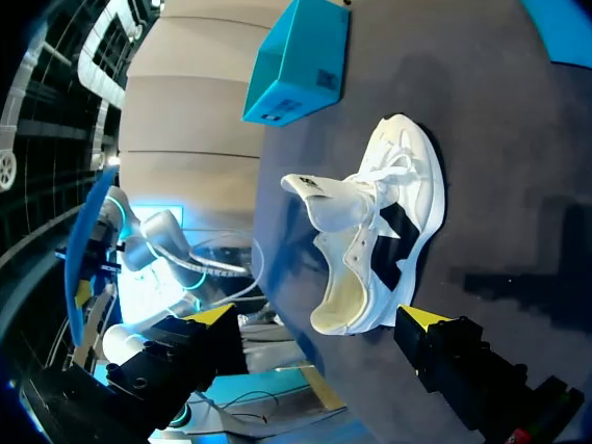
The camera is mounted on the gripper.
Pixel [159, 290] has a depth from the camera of 154.8 centimeters.
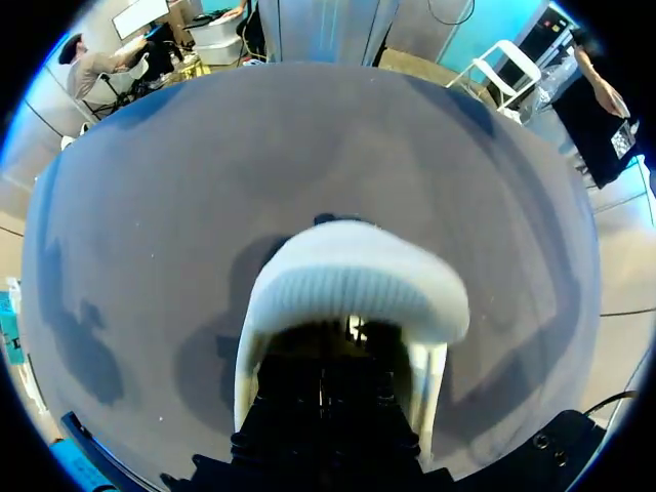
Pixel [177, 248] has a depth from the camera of 14.4 centimeters.
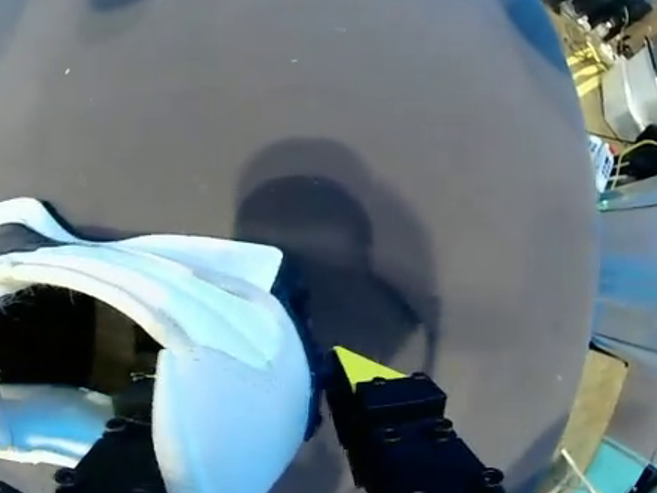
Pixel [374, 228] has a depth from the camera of 16.2 centimeters.
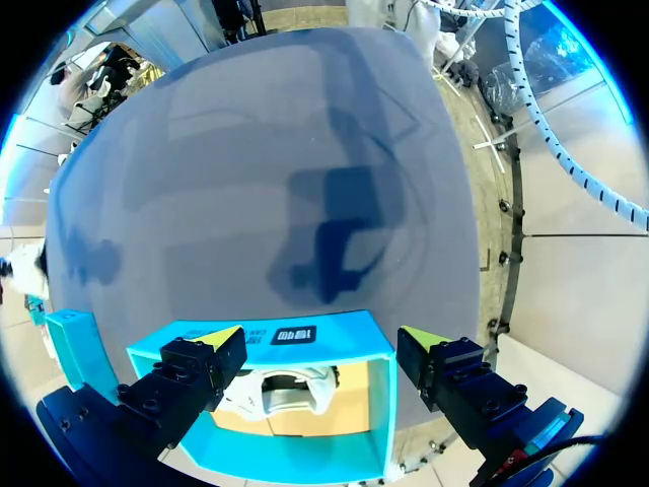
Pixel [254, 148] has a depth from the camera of 32.4 centimeters.
